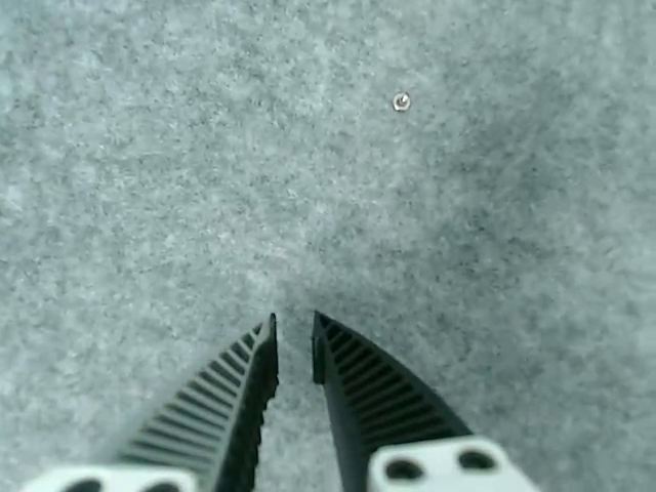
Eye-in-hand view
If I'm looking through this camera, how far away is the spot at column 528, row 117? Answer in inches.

Its depth is about 6.0 in.

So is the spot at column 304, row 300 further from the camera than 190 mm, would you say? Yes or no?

No.

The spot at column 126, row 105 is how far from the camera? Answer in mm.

Roughly 141 mm from the viewpoint.

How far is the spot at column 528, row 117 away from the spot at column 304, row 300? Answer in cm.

Looks like 9.4 cm.

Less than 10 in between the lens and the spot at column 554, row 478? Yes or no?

Yes.

